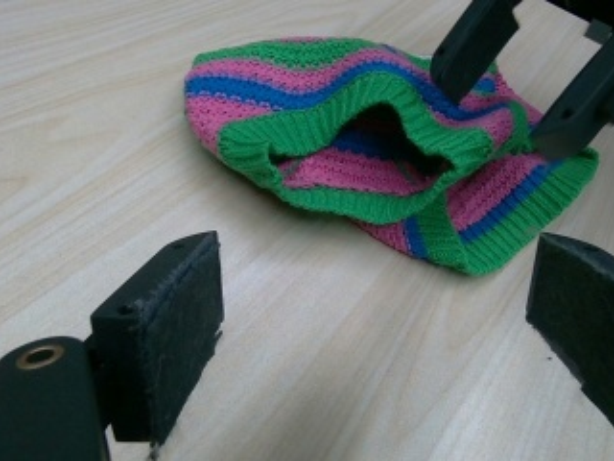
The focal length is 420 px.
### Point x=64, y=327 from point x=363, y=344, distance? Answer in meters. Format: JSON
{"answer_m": 0.099}

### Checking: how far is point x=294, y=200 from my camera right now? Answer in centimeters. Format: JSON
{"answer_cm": 16.3}

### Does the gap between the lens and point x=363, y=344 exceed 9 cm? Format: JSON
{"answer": true}

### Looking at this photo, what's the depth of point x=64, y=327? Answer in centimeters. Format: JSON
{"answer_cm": 13.8}

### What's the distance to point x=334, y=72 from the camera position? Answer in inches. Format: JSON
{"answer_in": 7.4}

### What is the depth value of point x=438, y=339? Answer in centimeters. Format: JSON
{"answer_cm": 15.6}

